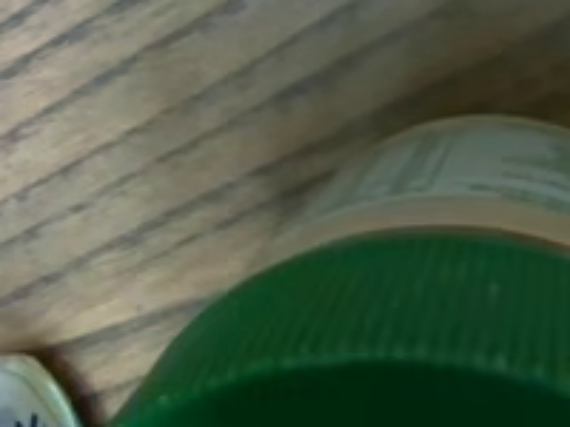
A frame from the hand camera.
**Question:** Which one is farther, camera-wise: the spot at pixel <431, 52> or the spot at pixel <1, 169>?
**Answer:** The spot at pixel <1, 169>

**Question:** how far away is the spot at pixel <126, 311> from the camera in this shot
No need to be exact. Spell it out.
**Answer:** One hundred sixty-four millimetres

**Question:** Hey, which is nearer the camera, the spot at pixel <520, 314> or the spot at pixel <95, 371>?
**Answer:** The spot at pixel <520, 314>

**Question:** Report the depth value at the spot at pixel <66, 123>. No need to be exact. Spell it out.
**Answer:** One hundred fifty-seven millimetres

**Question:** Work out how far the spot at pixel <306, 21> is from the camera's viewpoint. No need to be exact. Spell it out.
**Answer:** One hundred forty-one millimetres

